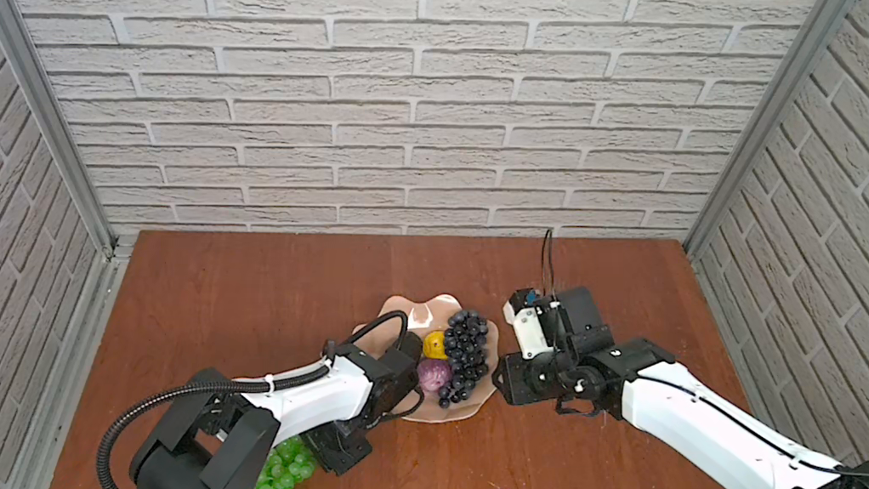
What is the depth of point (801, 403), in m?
0.971
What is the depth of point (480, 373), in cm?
97.6
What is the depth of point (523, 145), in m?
1.118
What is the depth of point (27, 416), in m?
1.003
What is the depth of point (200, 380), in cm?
54.6
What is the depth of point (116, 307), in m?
1.139
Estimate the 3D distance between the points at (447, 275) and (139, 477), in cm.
78.4
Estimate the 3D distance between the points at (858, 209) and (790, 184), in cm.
16.0
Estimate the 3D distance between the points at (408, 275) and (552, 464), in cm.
44.3
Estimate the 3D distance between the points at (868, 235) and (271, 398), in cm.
84.1
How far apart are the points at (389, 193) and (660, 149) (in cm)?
50.5
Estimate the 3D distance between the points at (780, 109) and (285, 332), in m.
0.911
